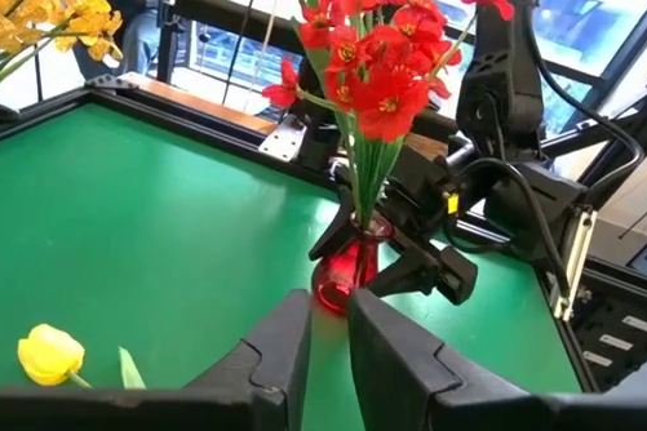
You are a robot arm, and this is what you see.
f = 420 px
Is the red vase in the direction the gripper goes when it moves left in the camera image?
A) yes
B) no

B) no

Do you disagree or agree: the gripper isn't to the right of the red vase in the wrist camera image.
A) disagree
B) agree

B) agree

